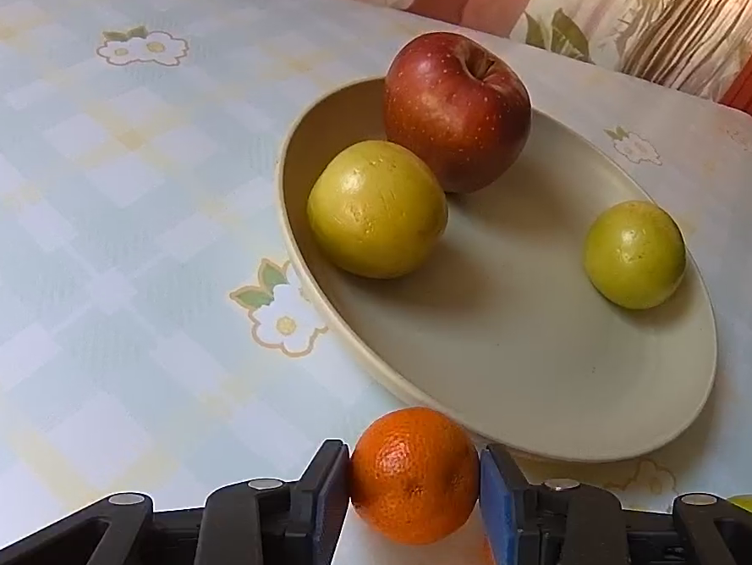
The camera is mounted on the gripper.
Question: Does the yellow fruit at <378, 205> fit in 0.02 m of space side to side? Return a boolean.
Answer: false

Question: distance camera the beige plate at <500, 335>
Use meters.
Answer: 0.237 m from the camera.

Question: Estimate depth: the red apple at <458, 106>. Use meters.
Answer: Roughly 0.234 m.

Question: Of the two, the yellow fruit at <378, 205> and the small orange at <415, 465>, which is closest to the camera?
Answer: That's the small orange.

